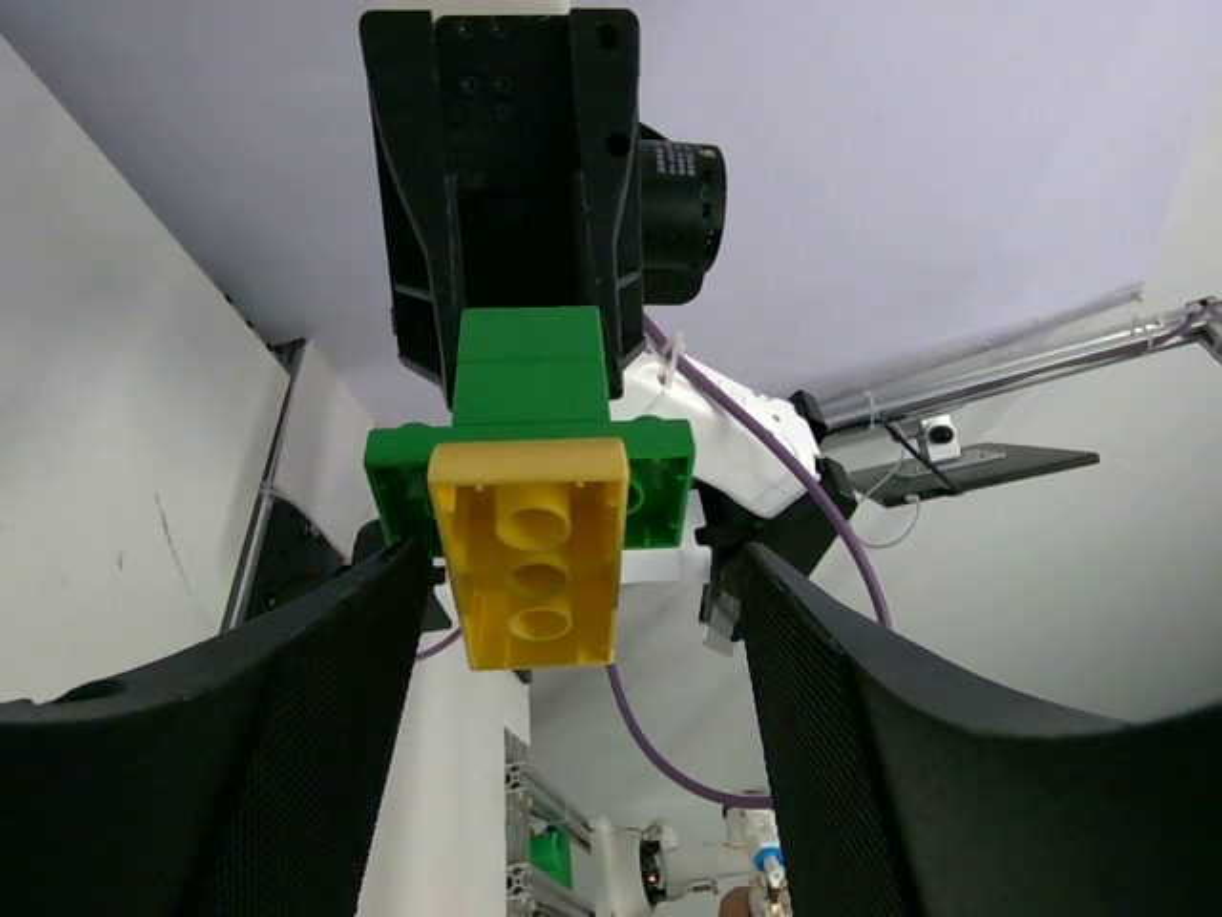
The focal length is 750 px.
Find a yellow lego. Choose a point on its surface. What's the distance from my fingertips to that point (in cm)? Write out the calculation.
Where the fingertips would meet: at (578, 552), depth ~ 14.9 cm
Yellow lego: at (531, 545), depth ~ 13.0 cm
Ahead = object depth - fingertip depth = 13.0 - 14.9 = -1.9 cm
Right of the fingertips ~ -0.7 cm
Down from the fingertips ~ -0.3 cm
Total distance = sqrt(ahead**2 + right**2 + down**2) = sqrt((-1.9)**2 + (-0.7)**2 + (-0.3)**2) = 2.0 cm
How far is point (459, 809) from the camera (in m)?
0.80
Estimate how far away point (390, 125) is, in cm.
19.9
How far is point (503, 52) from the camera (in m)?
0.22
